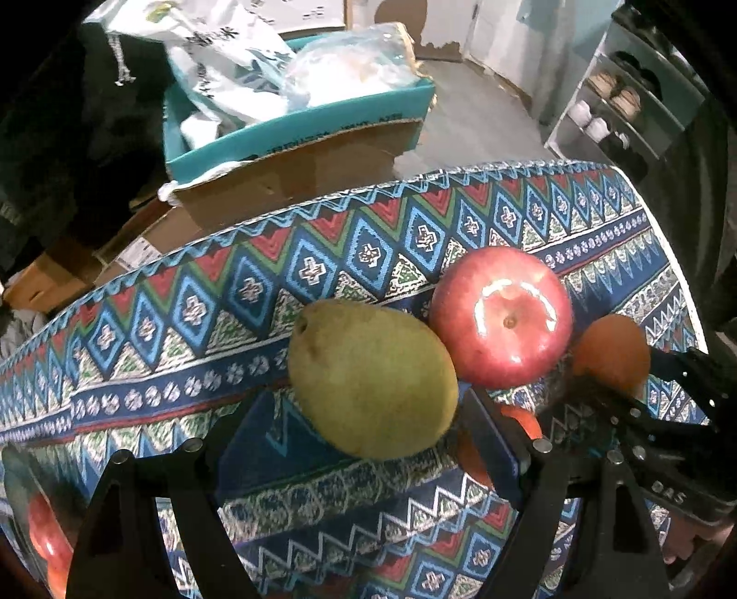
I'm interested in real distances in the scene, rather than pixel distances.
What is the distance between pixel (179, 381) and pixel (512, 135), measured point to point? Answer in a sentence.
The vector from pixel (179, 381) to pixel (512, 135) has a length of 49 inches.
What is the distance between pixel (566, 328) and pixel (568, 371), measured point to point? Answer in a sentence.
The vector from pixel (566, 328) to pixel (568, 371) has a length of 3 inches.
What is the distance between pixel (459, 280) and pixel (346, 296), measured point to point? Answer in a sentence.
The vector from pixel (459, 280) to pixel (346, 296) has a length of 3 inches.
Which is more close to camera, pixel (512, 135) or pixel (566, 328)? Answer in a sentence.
Comparing how far pixel (512, 135) and pixel (566, 328) are from the camera, the nearer is pixel (566, 328).
